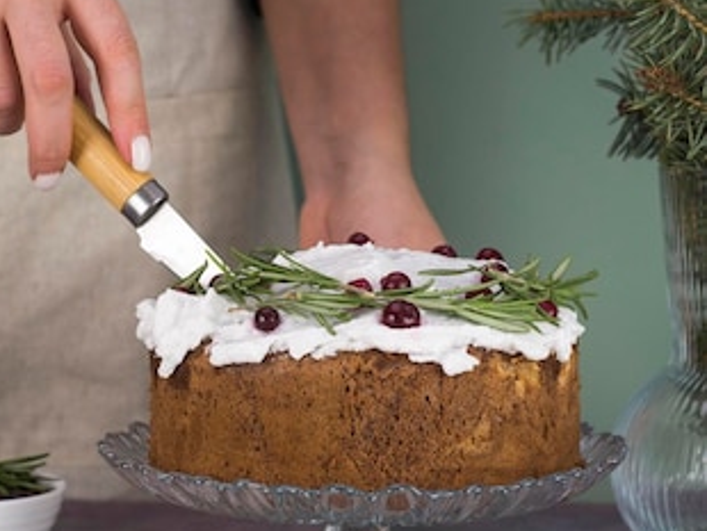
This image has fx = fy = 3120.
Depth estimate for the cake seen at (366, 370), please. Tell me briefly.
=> 5 ft.
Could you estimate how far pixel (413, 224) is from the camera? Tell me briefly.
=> 6 ft or so.
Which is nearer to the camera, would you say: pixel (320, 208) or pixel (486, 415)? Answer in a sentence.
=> It looks like pixel (486, 415) is nearer.
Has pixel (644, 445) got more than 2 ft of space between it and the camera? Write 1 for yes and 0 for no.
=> 1
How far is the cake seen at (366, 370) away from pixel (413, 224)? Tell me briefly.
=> Estimated: 1 ft.
